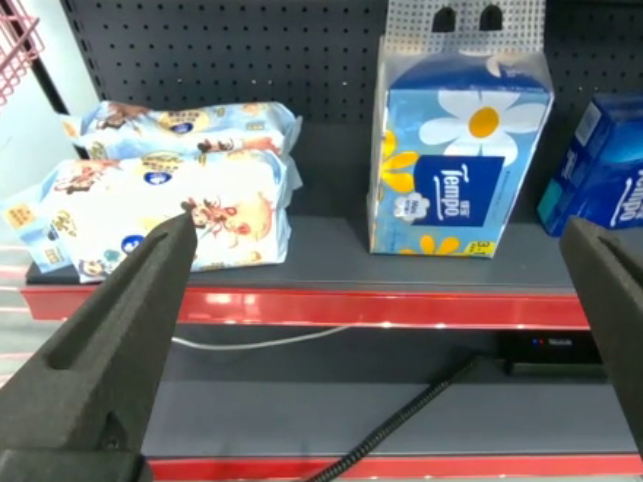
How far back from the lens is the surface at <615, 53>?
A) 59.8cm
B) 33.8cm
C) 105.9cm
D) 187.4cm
A)
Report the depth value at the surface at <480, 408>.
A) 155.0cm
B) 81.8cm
B)
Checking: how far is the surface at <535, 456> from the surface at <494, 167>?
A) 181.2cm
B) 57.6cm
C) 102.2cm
B)
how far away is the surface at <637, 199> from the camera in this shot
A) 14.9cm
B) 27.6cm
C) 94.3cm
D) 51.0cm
D)
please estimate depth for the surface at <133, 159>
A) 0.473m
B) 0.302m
A)
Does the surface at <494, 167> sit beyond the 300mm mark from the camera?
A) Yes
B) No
A)
